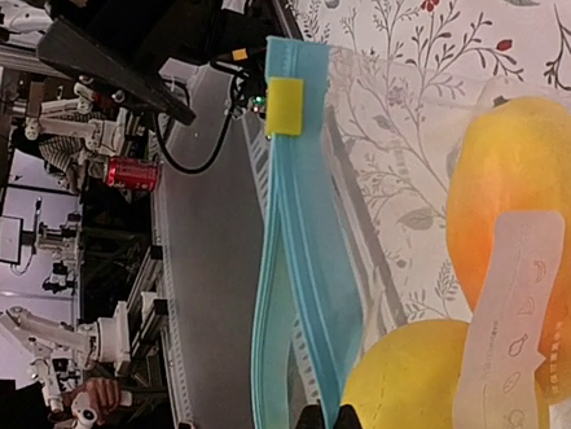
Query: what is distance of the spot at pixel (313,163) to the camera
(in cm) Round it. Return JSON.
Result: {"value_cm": 11}
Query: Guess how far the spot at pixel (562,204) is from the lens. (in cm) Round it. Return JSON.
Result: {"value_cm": 11}
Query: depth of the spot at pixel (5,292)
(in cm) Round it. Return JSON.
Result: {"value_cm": 304}
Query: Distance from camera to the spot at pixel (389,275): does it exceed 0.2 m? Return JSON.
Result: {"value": true}
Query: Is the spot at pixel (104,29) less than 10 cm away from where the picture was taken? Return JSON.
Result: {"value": false}
